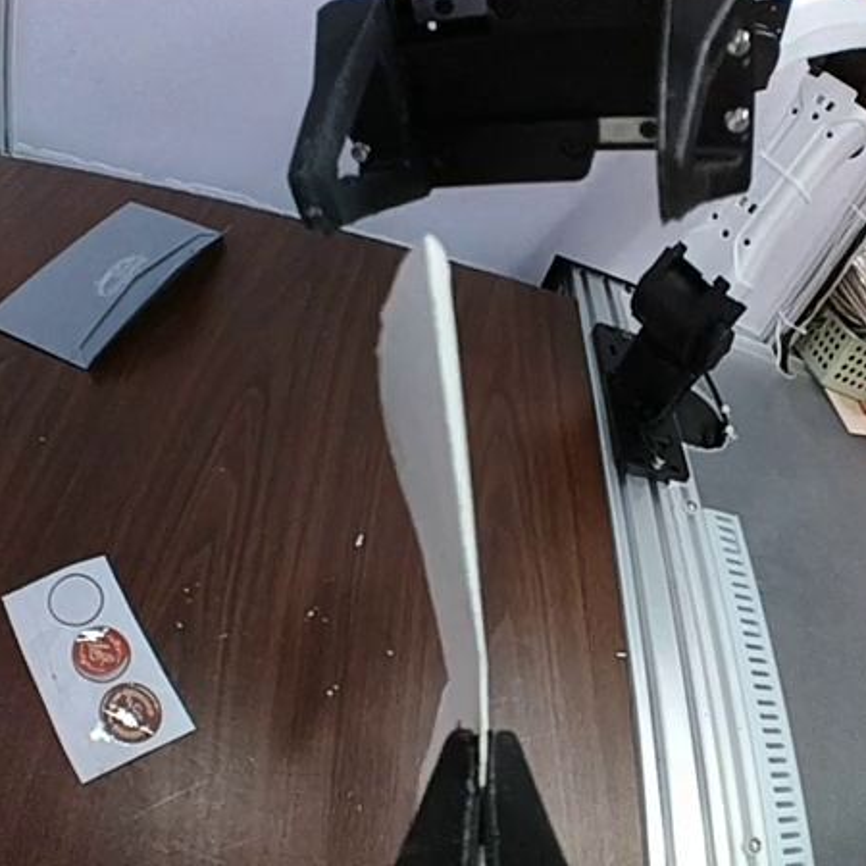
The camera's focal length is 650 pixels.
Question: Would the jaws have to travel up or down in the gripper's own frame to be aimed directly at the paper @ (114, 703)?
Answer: You'd move down.

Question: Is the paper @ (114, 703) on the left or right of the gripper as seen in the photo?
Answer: It's left for the paper @ (114, 703).

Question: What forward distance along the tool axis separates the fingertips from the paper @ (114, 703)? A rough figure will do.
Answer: The paper @ (114, 703): 125 millimetres.

